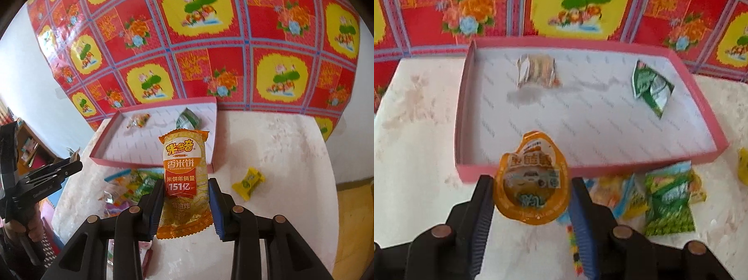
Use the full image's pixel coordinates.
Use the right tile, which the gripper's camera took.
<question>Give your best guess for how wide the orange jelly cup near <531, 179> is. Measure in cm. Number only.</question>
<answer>3.6</answer>
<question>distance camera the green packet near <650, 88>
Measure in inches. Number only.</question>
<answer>10.7</answer>
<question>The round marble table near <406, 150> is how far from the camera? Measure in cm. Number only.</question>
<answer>22.3</answer>
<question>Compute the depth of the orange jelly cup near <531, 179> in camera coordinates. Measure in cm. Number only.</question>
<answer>11.3</answer>
